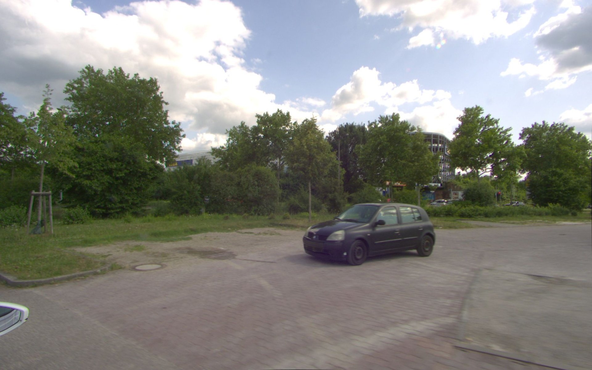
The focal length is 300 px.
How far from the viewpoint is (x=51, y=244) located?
8.49 metres

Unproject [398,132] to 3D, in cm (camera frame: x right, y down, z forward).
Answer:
(1208, -659, 3571)

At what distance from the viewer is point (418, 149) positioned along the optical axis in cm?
1996

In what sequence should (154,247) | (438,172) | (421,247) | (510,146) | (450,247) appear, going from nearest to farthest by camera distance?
(421,247), (154,247), (450,247), (438,172), (510,146)

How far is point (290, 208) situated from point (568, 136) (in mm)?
47644

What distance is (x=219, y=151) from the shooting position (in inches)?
1900

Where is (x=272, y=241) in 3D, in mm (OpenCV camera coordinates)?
(-840, 1714, 10597)

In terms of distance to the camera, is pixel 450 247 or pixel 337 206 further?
pixel 337 206

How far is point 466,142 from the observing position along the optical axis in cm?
3978

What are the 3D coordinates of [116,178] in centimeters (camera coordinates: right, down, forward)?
(-1174, -76, 1978)

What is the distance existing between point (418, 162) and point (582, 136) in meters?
44.4

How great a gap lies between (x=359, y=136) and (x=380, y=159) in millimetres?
24470

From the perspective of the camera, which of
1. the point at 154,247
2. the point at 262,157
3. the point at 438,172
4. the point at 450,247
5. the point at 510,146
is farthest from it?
the point at 510,146

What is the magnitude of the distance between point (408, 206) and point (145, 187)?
64.8ft

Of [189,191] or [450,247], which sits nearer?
[450,247]

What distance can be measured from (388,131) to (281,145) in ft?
42.3

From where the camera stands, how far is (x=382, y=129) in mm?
35804

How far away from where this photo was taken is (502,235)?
14229mm

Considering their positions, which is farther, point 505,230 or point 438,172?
point 438,172

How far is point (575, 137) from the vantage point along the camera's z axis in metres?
46.2

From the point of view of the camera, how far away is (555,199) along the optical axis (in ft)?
113

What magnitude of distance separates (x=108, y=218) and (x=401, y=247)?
15666mm

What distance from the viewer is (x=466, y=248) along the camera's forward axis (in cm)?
986
